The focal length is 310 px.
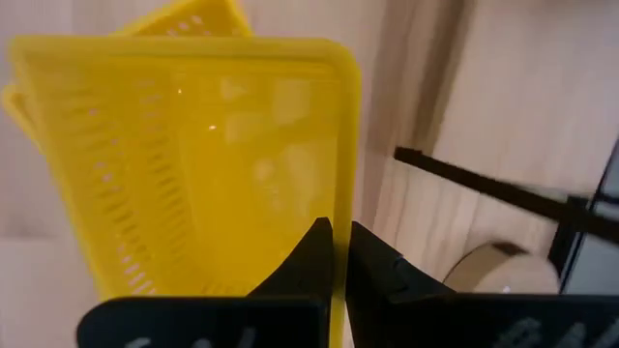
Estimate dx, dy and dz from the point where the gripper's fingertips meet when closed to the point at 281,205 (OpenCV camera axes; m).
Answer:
(-0.026, 0.000, 0.086)

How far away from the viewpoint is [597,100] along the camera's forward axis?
322 millimetres

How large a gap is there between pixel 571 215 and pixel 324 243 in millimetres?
136

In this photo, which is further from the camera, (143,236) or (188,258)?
(188,258)

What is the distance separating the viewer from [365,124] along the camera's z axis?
0.847 feet

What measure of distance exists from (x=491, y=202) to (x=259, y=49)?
32.7 centimetres

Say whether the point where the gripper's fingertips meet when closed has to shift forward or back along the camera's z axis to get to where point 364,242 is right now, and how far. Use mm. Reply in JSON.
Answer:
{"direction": "back", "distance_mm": 26}

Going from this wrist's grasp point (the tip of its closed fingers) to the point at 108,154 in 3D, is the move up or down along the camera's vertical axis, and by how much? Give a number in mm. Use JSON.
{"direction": "up", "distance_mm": 27}

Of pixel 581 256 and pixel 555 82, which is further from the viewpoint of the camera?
pixel 581 256

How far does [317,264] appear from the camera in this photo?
0.232ft

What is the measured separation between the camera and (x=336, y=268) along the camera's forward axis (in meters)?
0.09

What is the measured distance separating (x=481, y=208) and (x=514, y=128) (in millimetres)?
85

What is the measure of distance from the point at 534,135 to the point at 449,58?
0.428 feet

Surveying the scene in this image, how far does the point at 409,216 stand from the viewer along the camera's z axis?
0.30m

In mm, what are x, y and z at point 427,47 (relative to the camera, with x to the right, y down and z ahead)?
(100, -106, 258)

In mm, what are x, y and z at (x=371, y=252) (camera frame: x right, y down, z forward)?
(16, 19, 77)

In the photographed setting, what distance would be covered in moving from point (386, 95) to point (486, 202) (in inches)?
6.55

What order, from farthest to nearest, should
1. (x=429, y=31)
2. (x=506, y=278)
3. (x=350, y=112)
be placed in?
(x=506, y=278) → (x=429, y=31) → (x=350, y=112)

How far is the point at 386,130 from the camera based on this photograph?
266mm

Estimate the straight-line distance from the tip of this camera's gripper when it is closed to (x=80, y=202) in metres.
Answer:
0.10

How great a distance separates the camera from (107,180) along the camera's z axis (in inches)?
5.08

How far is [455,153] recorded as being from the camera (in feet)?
0.94

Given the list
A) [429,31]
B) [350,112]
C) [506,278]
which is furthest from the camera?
[506,278]

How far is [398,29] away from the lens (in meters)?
0.25

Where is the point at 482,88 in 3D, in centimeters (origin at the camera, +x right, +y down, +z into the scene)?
(15.6, -7.7, 27.6)

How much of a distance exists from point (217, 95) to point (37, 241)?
0.16 metres

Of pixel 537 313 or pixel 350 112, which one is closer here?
pixel 537 313
